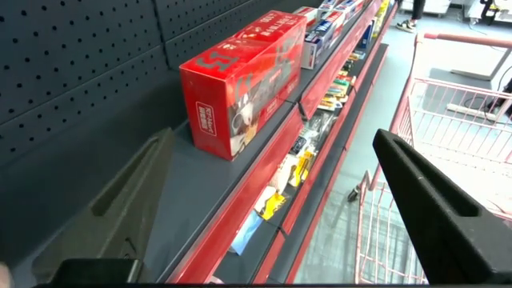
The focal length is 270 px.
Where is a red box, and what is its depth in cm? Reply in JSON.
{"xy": [241, 77], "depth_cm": 29.7}
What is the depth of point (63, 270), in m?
0.065
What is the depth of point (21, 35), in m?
0.361
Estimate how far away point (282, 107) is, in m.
0.456
